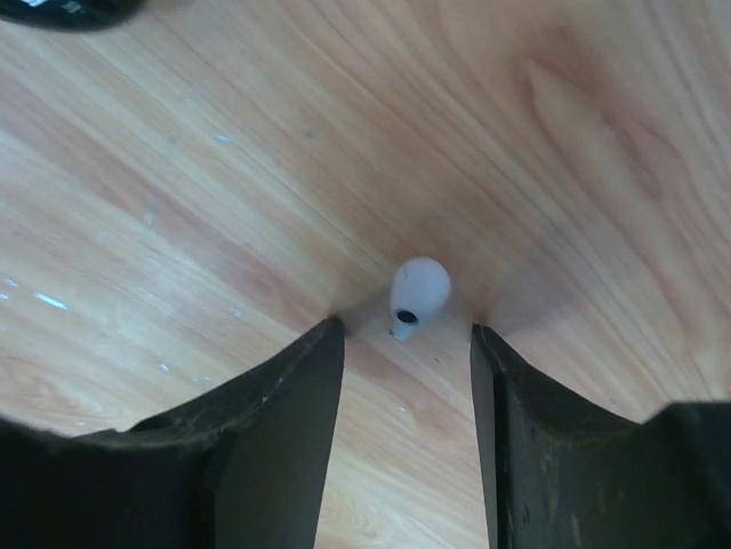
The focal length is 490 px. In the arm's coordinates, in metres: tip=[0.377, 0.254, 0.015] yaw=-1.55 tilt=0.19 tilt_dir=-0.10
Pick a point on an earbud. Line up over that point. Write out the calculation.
Earbud: pixel (420, 283)
Where the gripper would land: (404, 331)
Error right in the image: about 0.006 m
Error up in the image: about 0.027 m
Image right, in the arm's axes = (cos(yaw), sin(yaw)) = (cos(-1.55), sin(-1.55)) = (0.021, -1.000)
Image up, in the arm's axes = (-sin(yaw), cos(yaw)) = (1.000, 0.021)
Move = error right * image right + error up * image up = 0.006 * (0.021, -1.000) + 0.027 * (1.000, 0.021) = (0.027, -0.005) m
New position = tip + move = (0.377, 0.254) + (0.027, -0.005) = (0.404, 0.249) m
Length of the move = sqrt(0.027^2 + (-0.005)^2) = 0.027 m
Lined up already (within 0.02 m)? 0.027 >= 0.02, so no
